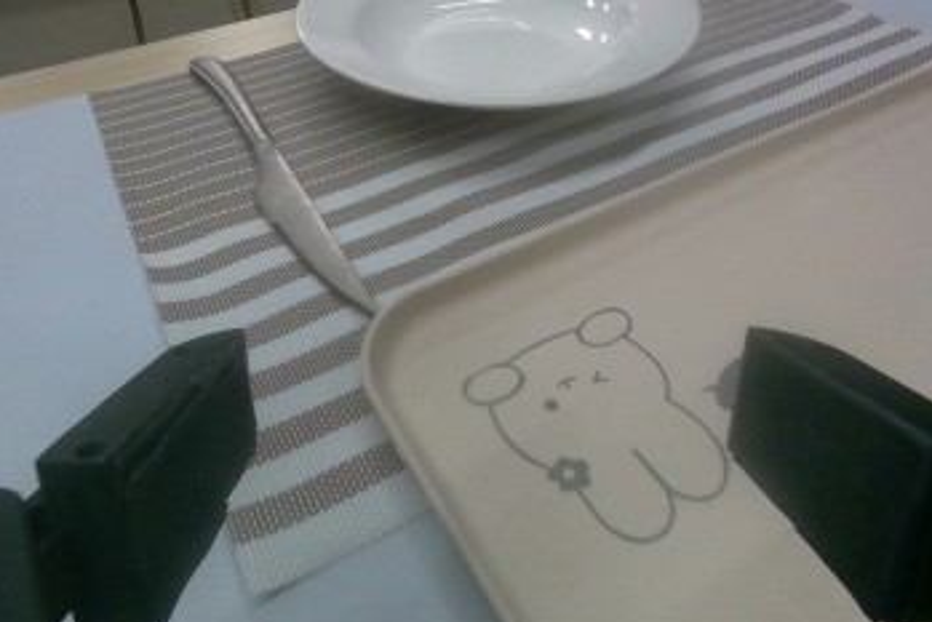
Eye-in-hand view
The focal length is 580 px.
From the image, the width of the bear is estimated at 7.1 centimetres.
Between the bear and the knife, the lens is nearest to the bear.
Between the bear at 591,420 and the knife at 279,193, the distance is 16.4 centimetres.
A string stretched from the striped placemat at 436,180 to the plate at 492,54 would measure 11.2 centimetres.
